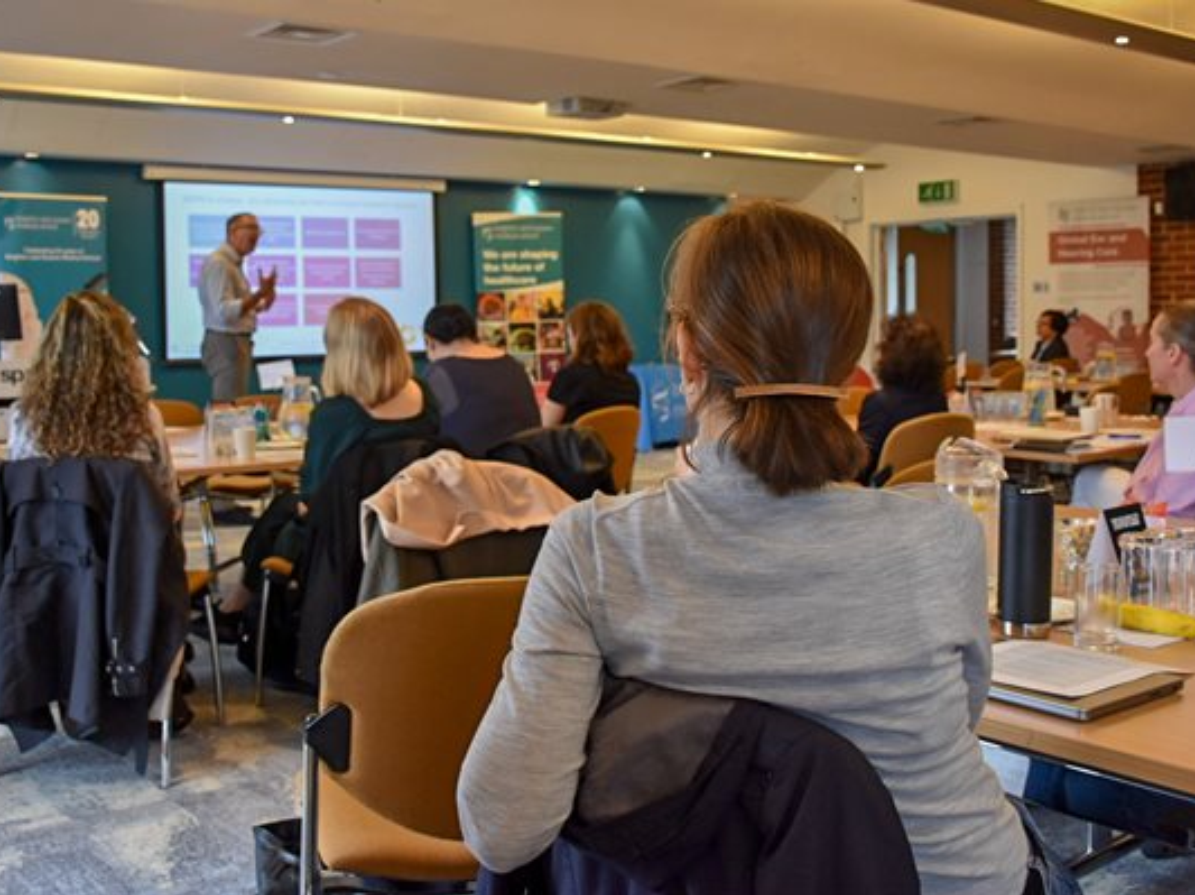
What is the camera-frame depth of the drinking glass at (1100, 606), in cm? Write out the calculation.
Edge pixels: (1103, 563), (1095, 650)
True size parallel to the image plane ≈ 13.9 cm
Apparent size = √((1103 − 1095)² + (650 − 563)²) = 87 px
Focal length ≈ 1420 px
Depth = focal length × true size ÷ apparent size = 1420 × 13.9 ÷ 87 = 226.9 cm
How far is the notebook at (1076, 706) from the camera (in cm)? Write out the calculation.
Edge pixels: (988, 699), (1183, 687)
True size parallel to the image plane ≈ 25.4 cm
Apparent size = √((1183 − 988)² + (699 − 687)²) = 195 px
Depth = focal length × true size ÷ apparent size = 1420 × 25.4 ÷ 195 = 185.0 cm
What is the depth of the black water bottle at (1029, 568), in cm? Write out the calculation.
Edge pixels: (1027, 484), (1023, 637)
True size parallel to the image plane ≈ 24.4 cm
Apparent size = √((1027 − 1023)² + (637 − 484)²) = 153 px
Depth = focal length × true size ÷ apparent size = 1420 × 24.4 ÷ 153 = 226.5 cm
